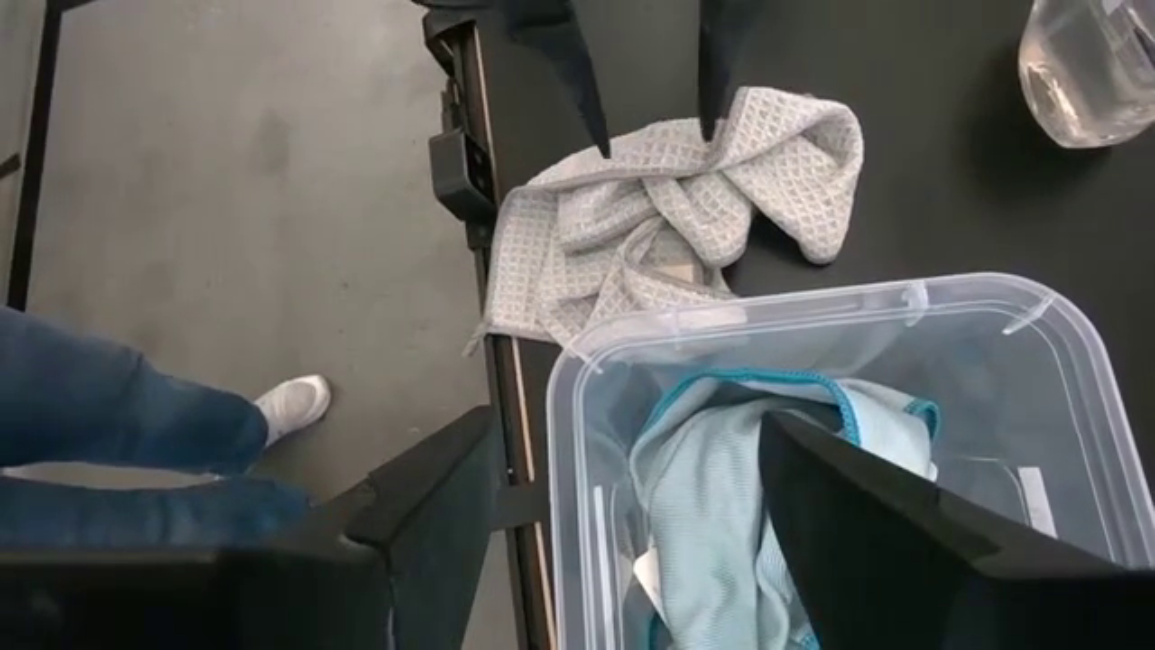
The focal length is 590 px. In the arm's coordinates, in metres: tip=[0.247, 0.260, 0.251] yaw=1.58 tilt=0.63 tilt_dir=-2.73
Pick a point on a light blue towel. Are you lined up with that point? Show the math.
Light blue towel: pixel (722, 488)
Where the gripper would land if it went straight down: (703, 445)
Gap right in the image: about 0.008 m
Gap up in the image: about -0.018 m
Image right, in the arm's axes = (cos(yaw), sin(yaw)) = (cos(1.58), sin(1.58)) = (-0.009, 1.000)
Image up, in the arm's axes = (-sin(yaw), cos(yaw)) = (-1.000, -0.009)
Move = gap right * image right + gap up * image up = 0.008 * (-0.009, 1.000) + (-0.018) * (-1.000, -0.009) = (0.018, 0.008) m
New position = tip + move = (0.247, 0.260) + (0.018, 0.008) = (0.265, 0.268) m
Length of the move = sqrt(0.018^2 + 0.008^2) = 0.01970 m
Lined up (within 0.02 m)? 0.01970 < 0.02, so yes
